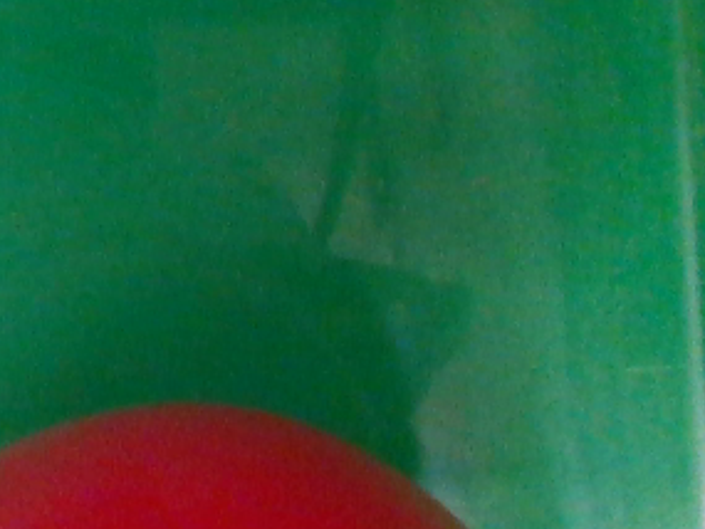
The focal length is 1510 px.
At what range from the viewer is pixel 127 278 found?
0.17 m

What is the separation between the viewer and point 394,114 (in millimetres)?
169

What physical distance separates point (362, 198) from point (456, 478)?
3.6cm

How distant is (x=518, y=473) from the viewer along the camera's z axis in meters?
0.18

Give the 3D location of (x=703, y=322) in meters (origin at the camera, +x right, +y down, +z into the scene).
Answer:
(0.040, 0.007, 0.181)

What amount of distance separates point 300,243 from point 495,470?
3.6 centimetres

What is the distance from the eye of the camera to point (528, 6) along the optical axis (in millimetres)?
169

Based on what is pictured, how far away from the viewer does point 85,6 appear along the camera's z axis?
0.16 meters

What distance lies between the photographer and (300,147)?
16.7 centimetres

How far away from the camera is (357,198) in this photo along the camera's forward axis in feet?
0.56

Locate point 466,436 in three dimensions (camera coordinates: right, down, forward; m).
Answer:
(0.013, 0.020, 0.178)

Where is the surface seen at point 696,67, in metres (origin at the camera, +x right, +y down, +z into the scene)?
(0.038, -0.022, 0.173)

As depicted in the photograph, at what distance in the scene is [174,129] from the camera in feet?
0.54

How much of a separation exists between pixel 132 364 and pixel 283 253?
2.1cm

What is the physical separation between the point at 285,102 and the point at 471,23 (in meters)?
0.02

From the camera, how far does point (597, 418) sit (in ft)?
0.59
